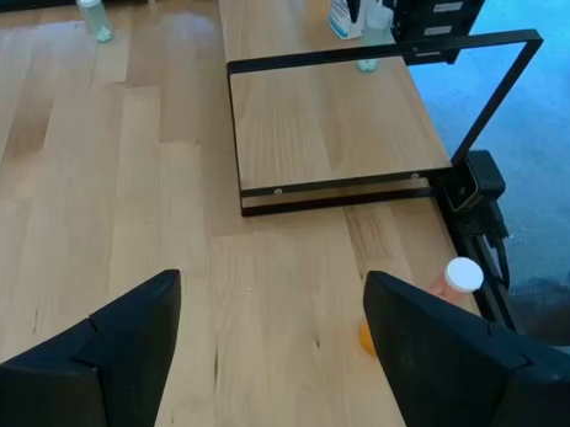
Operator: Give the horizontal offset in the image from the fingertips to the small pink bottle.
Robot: 15.8 centimetres right
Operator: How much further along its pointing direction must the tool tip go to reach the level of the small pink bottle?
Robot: 17.0 centimetres
